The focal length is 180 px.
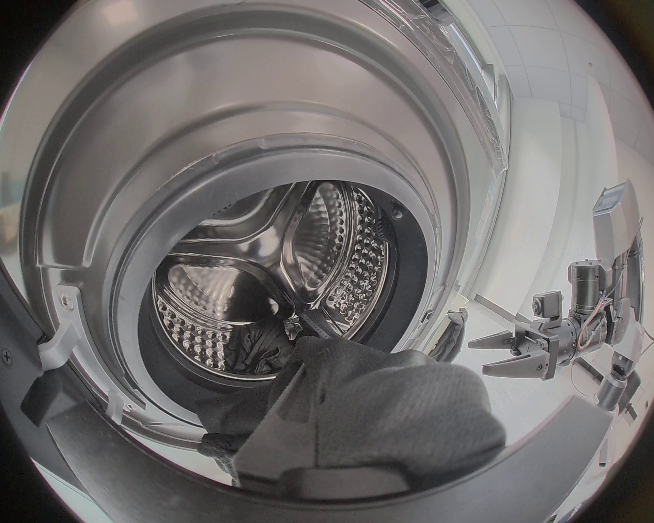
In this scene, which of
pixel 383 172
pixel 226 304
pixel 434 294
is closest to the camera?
pixel 383 172

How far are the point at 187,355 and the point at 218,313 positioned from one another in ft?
0.80

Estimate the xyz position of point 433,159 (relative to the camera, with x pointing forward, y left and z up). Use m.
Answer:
(0.122, -0.090, 0.086)

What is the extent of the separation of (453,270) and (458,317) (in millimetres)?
453

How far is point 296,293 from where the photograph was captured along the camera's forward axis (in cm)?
47.5

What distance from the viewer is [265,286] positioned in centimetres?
41.6

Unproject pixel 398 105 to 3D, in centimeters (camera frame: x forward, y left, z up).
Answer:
(8.7, -4.7, 10.2)

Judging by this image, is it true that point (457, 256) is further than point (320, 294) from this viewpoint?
No

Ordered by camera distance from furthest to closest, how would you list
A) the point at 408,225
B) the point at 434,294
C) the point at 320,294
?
the point at 320,294 → the point at 434,294 → the point at 408,225

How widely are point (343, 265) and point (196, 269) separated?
386 millimetres

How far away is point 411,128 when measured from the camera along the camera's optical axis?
0.10m

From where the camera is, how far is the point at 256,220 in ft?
1.11

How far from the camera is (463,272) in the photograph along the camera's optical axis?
258 mm

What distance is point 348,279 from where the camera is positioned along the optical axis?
50.1 centimetres

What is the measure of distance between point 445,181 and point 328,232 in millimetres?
354

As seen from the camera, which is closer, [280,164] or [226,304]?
[280,164]

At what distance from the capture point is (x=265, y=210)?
0.34m

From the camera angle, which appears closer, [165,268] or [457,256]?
[457,256]

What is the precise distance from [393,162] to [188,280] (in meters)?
0.43

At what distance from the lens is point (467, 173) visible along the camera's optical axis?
0.15m

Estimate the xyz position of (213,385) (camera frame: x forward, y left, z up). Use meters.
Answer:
(0.171, 0.142, -0.157)

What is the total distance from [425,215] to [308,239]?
33.4 centimetres

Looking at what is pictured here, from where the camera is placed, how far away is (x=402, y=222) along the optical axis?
0.16 metres
